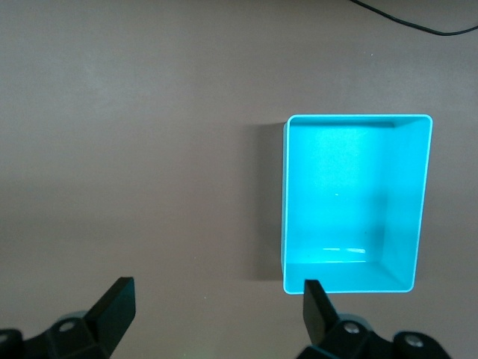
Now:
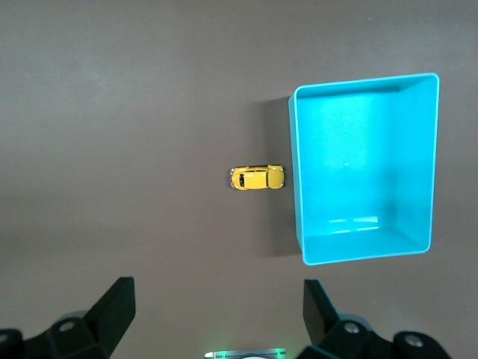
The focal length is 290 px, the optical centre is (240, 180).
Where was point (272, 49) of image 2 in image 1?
[272, 75]
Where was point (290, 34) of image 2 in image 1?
[291, 62]
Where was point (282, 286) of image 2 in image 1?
[262, 309]
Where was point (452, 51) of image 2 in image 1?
[450, 94]
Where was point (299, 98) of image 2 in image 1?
[293, 125]
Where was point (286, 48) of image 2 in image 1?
[286, 76]
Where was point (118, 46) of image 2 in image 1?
[122, 58]
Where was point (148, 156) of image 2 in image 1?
[140, 167]
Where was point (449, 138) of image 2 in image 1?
[442, 178]
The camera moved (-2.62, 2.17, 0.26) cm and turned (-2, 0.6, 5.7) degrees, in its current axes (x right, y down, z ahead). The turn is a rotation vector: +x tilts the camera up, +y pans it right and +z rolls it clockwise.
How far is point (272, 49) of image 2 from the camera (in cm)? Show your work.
Same point in image 1: (272, 75)
Lens distortion: small
Without the rotation = (272, 75) rotated by (2, -0.6, -5.7) degrees = (258, 61)
Shift in x = 258 − 272 = -14 px
Pixels from centre = 258 − 240 = 18 px
Depth = (focal length × move right − pixels from centre × move ahead) / shift = (290 × (-2.62) − 18 × 0.26) / (-14) = (-759.8 − 4.68) / (-14) = -764.48 / (-14) = 54.6 cm
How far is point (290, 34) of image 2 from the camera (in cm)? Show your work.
Same point in image 1: (291, 62)
Lens distortion: small
Without the rotation = (291, 62) rotated by (2, -0.6, -5.7) degrees = (276, 46)
Shift in x = 276 − 290 = -14 px
Pixels from centre = 276 − 240 = 36 px
Depth = (focal length × move right − pixels from centre × move ahead) / shift = (290 × (-2.62) − 36 × 0.26) / (-14) = (-759.8 − 9.36) / (-14) = -769.16 / (-14) = 54.9 cm
